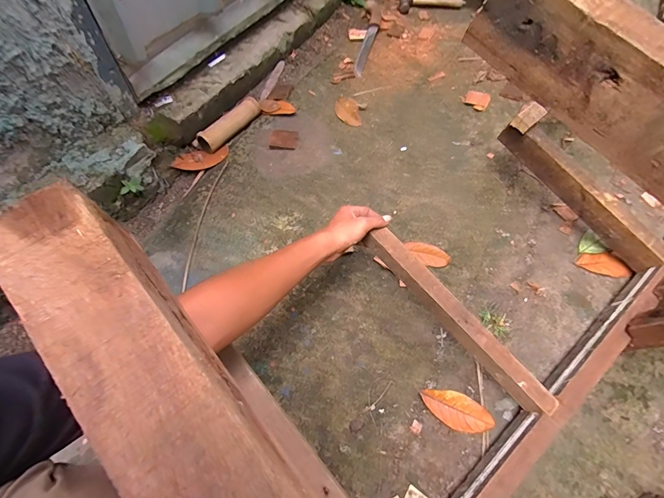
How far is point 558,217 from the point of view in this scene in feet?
2.603

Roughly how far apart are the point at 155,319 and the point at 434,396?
1.857 ft

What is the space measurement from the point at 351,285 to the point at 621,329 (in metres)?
0.455

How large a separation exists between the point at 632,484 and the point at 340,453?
17.19 inches

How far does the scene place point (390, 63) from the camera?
3.523ft

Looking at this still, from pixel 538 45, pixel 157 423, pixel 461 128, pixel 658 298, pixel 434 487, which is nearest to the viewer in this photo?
pixel 157 423

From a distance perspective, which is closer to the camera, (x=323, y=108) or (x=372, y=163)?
(x=372, y=163)

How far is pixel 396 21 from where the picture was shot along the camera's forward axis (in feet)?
3.932

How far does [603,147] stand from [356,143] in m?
0.686

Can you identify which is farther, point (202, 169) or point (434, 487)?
point (202, 169)

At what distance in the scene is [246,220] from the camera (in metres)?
0.767

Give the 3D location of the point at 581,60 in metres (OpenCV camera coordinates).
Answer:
(0.167, -0.126, 0.237)

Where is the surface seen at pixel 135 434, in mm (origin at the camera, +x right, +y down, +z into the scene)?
(-63, 59, 113)

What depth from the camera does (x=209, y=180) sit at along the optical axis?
32.54 inches

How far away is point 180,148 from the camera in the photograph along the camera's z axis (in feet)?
2.890

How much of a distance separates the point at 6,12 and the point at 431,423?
914 millimetres

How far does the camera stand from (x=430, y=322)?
0.670m

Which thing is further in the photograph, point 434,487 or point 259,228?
point 259,228

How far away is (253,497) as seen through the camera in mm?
110

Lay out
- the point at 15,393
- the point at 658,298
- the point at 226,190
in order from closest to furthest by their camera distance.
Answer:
the point at 15,393 → the point at 658,298 → the point at 226,190

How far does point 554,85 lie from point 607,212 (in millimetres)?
551

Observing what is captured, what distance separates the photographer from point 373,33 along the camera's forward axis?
3.698 feet

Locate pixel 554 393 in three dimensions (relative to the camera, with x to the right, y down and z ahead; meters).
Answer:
(0.338, 0.221, 0.539)
